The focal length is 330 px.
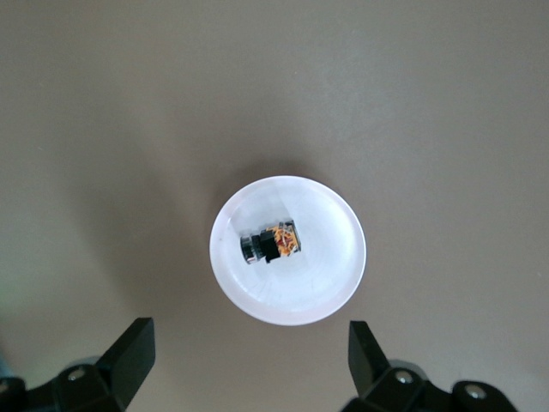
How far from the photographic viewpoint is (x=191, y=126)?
15.42 inches

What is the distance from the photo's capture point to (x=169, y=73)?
0.381m

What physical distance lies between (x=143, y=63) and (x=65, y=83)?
0.103 m

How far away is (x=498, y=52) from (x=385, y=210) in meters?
0.199

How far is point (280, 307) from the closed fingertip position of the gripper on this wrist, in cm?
26.4

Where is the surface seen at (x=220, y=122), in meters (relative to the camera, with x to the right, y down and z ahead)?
(-0.065, -0.099, 0.387)

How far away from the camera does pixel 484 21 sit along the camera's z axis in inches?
13.23

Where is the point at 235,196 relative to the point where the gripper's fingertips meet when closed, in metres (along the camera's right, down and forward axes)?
(-0.038, -0.073, 0.227)

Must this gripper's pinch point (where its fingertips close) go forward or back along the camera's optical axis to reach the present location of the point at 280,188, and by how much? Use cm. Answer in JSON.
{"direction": "forward", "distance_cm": 22.7}

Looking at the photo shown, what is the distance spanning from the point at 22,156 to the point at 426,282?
531mm

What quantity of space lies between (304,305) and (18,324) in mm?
415

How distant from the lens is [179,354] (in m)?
0.457

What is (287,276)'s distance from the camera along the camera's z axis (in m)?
0.413

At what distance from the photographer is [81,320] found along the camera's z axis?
0.462 m

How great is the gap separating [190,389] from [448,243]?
1.300ft

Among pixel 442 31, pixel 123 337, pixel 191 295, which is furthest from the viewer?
pixel 191 295

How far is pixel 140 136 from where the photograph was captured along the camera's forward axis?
40.1 centimetres

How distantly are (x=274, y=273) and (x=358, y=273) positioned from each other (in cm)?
10.3

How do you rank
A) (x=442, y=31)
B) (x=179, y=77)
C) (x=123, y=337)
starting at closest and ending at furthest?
(x=123, y=337) < (x=442, y=31) < (x=179, y=77)

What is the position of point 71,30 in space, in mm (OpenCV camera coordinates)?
(-239, -206, 383)

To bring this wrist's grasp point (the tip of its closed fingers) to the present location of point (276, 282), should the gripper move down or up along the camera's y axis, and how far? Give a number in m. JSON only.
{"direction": "down", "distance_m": 0.035}

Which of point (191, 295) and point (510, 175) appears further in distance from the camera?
point (191, 295)

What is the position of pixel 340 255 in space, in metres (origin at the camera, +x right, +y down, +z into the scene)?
(0.076, 0.057, 0.396)

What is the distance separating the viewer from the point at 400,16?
34.3cm

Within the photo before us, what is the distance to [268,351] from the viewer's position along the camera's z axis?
44.1 centimetres

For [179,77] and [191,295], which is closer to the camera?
[179,77]

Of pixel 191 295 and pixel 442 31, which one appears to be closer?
pixel 442 31
